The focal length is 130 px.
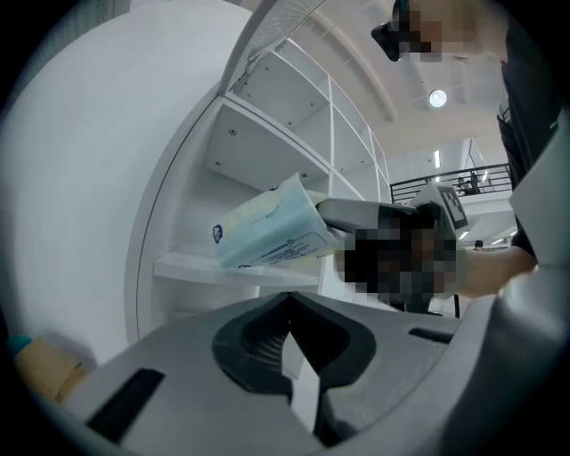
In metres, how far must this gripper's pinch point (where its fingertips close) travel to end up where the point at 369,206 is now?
0.10

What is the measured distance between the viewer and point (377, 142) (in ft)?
2.45

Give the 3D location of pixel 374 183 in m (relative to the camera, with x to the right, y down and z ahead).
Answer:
(0.434, -0.214, 0.578)

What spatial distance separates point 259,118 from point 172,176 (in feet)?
0.54

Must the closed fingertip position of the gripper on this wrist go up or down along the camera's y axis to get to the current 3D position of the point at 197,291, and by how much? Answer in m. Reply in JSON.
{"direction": "down", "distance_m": 0.126}

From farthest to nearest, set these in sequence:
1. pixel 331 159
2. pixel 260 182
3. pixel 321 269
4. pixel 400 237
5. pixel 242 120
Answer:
pixel 260 182 > pixel 331 159 > pixel 321 269 > pixel 242 120 > pixel 400 237

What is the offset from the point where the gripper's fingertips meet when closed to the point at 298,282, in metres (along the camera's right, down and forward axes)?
(0.013, 0.039, 0.102)

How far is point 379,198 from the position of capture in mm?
556

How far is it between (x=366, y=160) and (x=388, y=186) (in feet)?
1.03

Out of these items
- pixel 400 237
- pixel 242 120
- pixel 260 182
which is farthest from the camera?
pixel 260 182

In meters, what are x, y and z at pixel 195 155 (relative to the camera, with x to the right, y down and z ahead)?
(-0.126, -0.100, 0.154)

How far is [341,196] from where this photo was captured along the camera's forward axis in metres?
0.41

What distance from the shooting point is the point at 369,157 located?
1.879 feet

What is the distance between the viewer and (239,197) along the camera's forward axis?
401 mm

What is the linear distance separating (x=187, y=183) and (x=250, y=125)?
0.14 meters

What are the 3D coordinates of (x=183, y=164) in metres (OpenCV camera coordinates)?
(-0.116, -0.072, 0.123)

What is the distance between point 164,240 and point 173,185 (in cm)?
7.0

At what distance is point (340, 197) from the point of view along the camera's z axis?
41.1 cm

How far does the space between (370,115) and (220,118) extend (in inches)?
134.58

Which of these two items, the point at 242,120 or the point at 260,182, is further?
the point at 260,182

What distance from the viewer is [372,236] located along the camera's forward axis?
4.67 inches

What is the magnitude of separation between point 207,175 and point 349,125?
0.56 meters

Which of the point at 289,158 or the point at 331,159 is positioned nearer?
the point at 289,158

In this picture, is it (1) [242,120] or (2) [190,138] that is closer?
(2) [190,138]

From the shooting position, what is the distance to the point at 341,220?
4.82 inches

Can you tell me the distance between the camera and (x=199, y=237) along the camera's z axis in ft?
1.08

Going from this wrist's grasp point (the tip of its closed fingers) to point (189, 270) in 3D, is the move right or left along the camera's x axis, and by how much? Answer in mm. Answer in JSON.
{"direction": "left", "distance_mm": 113}
